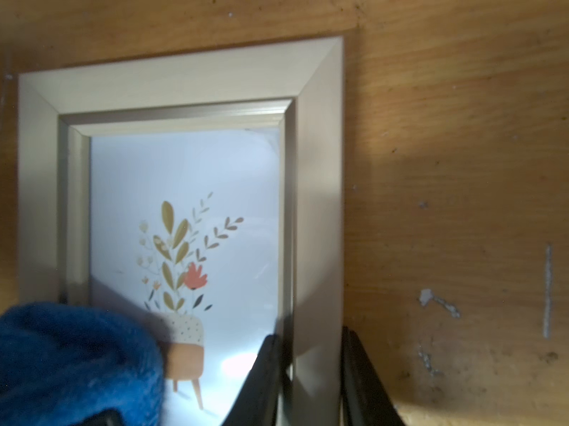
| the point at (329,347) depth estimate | 8.1 cm |
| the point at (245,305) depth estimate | 9.9 cm |
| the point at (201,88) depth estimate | 9.8 cm |
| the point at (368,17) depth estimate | 9.6 cm |
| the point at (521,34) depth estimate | 8.3 cm |
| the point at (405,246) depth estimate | 9.3 cm |
